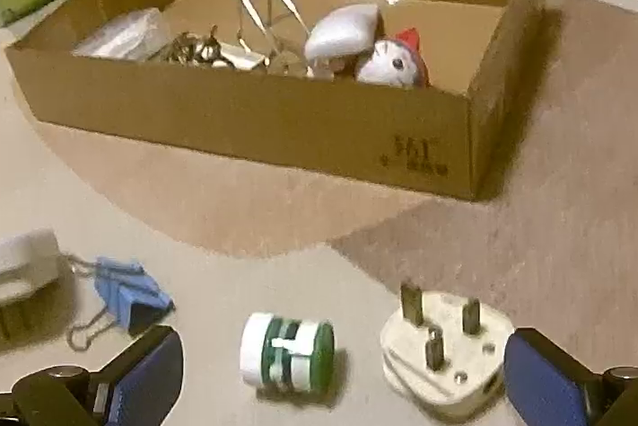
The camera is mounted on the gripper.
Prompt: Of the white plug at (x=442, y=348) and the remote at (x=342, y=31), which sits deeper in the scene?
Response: remote

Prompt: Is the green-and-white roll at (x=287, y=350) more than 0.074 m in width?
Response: no

